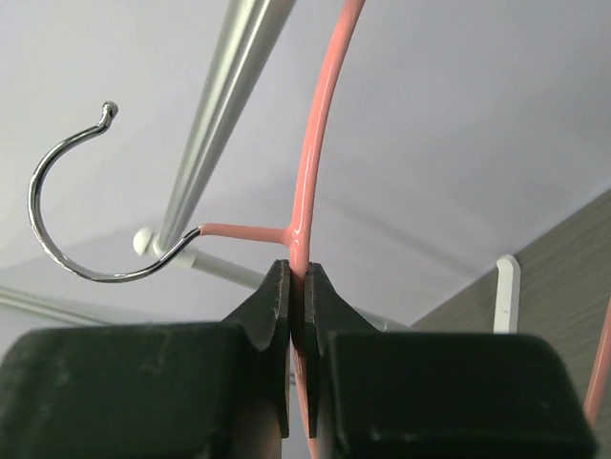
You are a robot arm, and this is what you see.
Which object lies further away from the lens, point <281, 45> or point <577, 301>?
point <577, 301>
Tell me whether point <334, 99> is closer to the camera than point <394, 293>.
yep
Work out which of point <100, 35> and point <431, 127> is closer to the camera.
point <100, 35>
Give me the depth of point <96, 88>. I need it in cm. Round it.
48 cm
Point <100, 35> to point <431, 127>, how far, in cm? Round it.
43 cm
